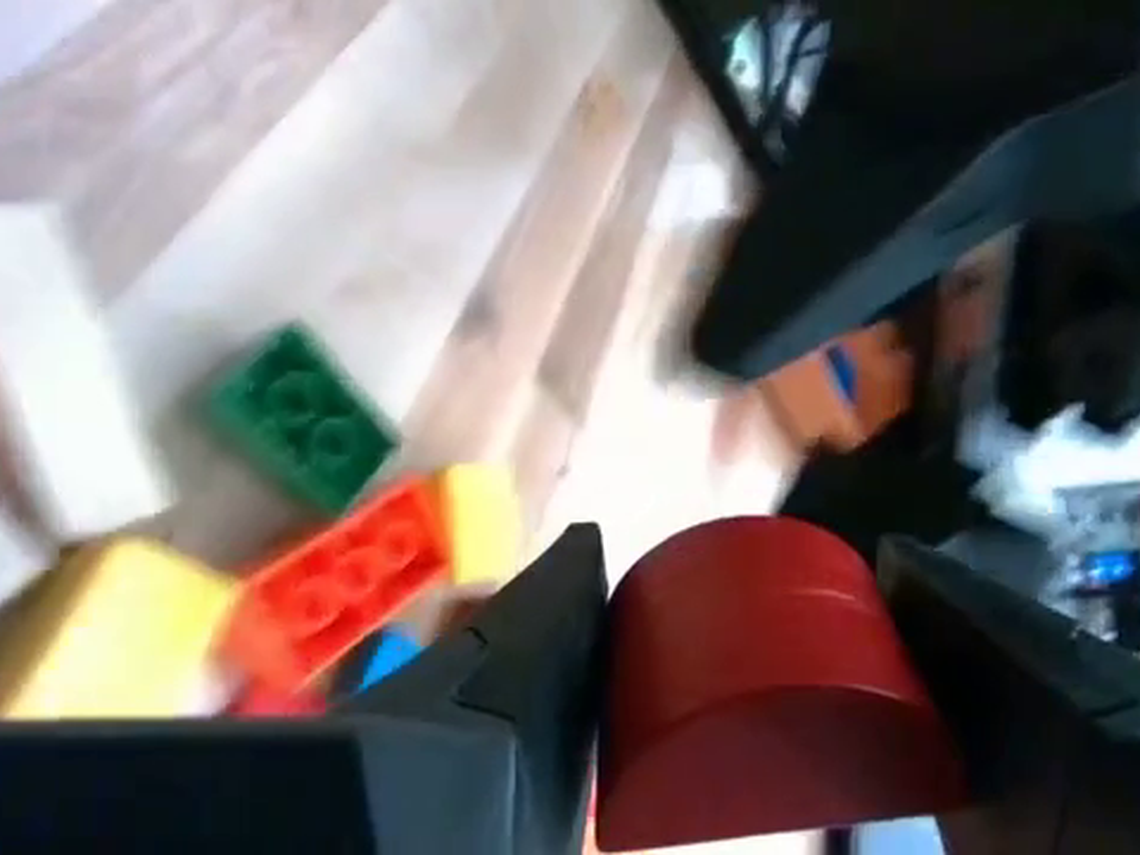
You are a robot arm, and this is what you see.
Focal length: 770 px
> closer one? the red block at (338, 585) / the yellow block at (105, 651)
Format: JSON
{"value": "yellow block"}
